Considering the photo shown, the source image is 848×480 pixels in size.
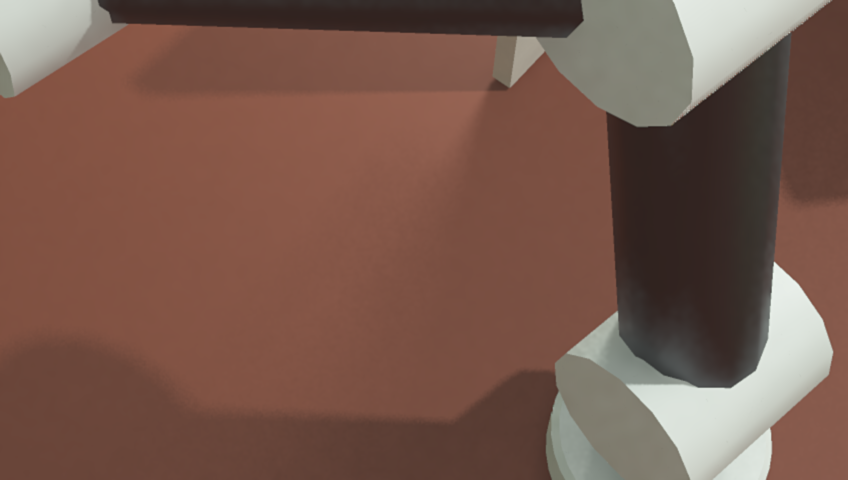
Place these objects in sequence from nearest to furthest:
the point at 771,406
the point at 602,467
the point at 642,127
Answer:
the point at 642,127, the point at 771,406, the point at 602,467

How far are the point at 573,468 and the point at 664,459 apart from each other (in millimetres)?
107

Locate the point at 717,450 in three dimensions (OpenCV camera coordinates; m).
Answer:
(0.136, 0.097, 0.683)

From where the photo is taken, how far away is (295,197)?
902 millimetres

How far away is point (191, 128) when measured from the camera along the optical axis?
924mm

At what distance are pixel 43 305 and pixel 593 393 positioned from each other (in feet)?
1.123

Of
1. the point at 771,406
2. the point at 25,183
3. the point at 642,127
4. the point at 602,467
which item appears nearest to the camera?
the point at 642,127

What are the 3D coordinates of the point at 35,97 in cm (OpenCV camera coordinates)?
(-24.5, -9.0, 93.1)

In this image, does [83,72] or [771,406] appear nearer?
[771,406]

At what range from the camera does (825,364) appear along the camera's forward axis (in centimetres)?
71.4

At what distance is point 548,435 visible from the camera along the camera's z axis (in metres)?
0.817

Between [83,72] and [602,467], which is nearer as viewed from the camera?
[602,467]

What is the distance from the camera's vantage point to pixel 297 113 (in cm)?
93.1

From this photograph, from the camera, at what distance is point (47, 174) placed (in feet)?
2.969

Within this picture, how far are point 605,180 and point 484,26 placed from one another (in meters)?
0.401

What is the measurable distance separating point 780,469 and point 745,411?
157 mm

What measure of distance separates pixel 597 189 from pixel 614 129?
337 mm

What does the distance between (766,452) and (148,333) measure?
0.355 metres

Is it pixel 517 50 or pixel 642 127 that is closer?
pixel 642 127

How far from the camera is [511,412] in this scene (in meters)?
0.839

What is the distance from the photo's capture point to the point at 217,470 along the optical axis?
2.683 feet

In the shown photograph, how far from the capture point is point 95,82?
0.938m

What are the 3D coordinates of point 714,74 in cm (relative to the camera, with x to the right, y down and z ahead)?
(9.6, -5.5, 48.9)
